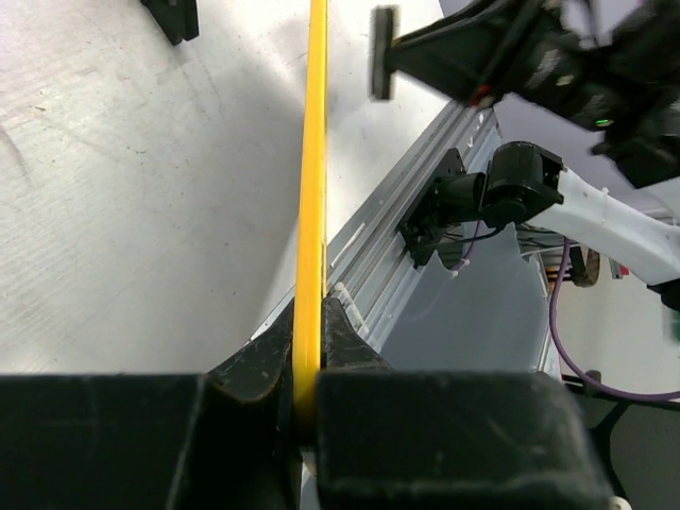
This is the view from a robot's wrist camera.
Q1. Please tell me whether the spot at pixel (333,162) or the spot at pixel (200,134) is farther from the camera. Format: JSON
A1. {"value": "spot at pixel (333,162)"}

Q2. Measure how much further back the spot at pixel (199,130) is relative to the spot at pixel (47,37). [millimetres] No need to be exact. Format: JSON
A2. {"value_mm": 70}

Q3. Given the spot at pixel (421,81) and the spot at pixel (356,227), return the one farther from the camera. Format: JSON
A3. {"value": "spot at pixel (356,227)"}

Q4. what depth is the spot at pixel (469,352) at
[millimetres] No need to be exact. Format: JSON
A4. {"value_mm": 631}

